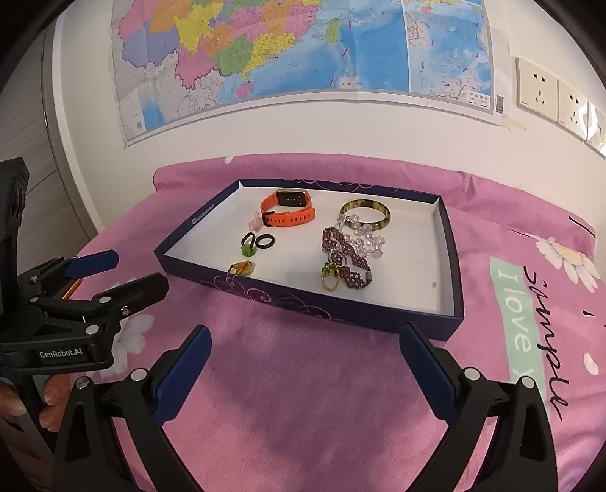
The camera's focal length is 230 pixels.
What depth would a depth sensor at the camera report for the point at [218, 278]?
19.4 cm
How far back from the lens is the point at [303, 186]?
31.2 cm
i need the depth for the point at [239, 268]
21.6 cm
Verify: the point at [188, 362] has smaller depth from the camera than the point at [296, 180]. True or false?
true
